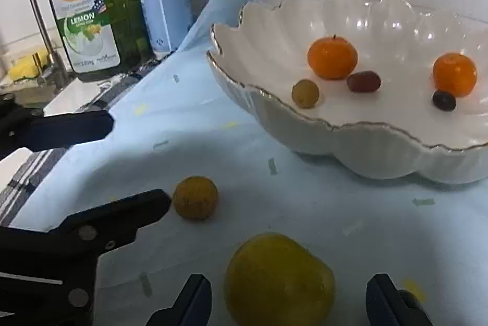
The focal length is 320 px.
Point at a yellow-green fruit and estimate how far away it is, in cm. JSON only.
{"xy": [279, 289], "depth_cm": 11.6}
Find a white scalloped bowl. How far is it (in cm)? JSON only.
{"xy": [389, 133], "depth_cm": 13.0}
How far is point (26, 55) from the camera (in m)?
0.412
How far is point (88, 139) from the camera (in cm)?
15.7
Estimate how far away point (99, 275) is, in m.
0.160
